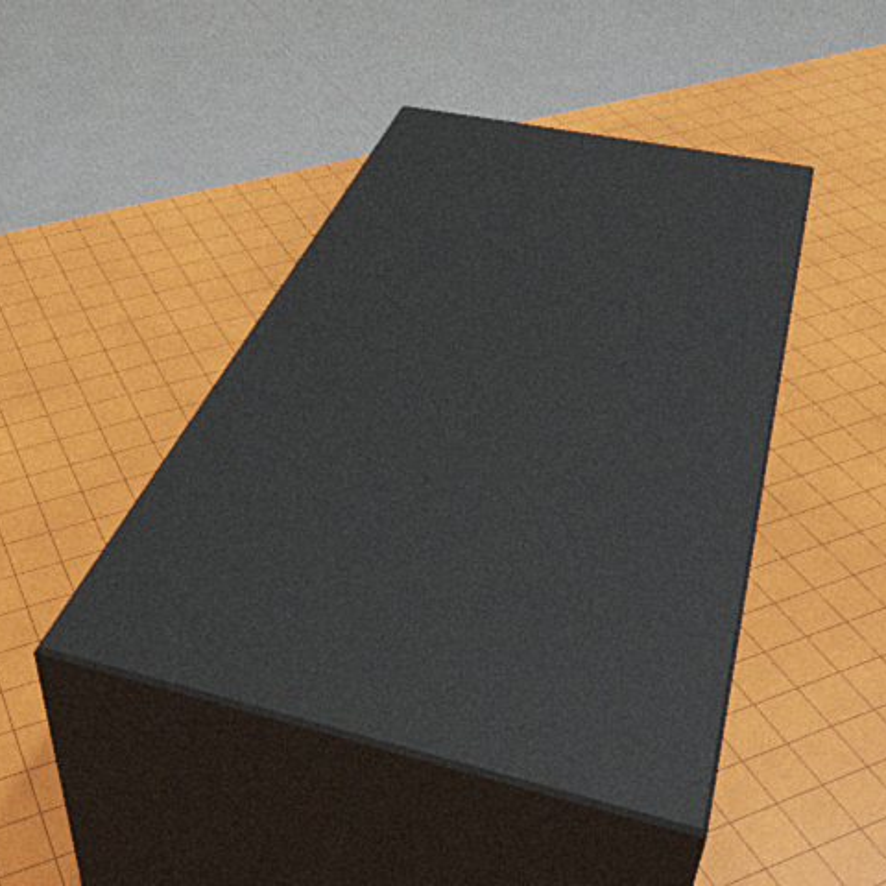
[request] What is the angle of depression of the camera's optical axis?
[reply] 40°
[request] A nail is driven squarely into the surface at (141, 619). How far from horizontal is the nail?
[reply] 90°
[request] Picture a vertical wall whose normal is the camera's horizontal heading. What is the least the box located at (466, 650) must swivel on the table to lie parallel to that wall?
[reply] 75°
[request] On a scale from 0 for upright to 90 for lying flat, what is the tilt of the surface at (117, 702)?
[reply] 0°
